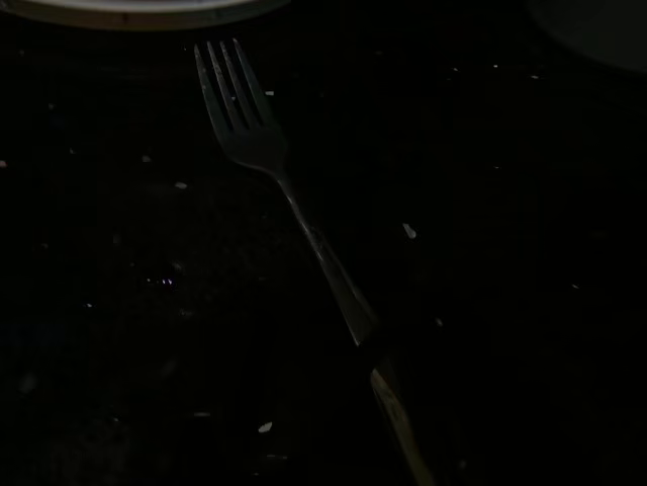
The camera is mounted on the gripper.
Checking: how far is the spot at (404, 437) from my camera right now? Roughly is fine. 76 mm
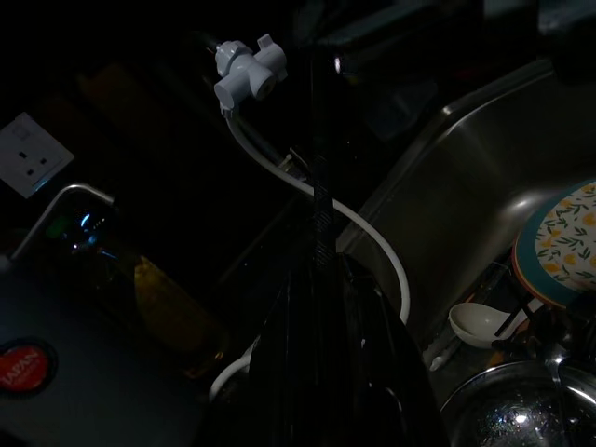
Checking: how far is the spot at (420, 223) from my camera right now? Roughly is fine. 538 mm
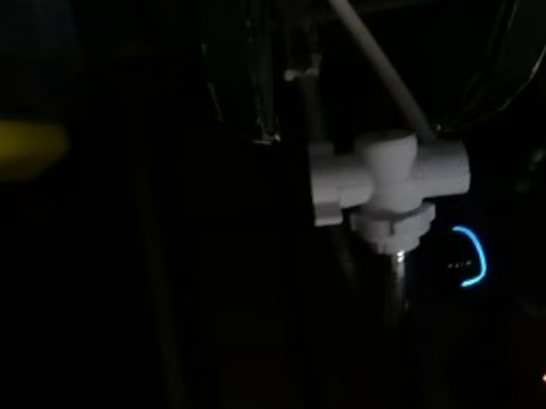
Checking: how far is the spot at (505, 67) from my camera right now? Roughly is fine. 79 mm
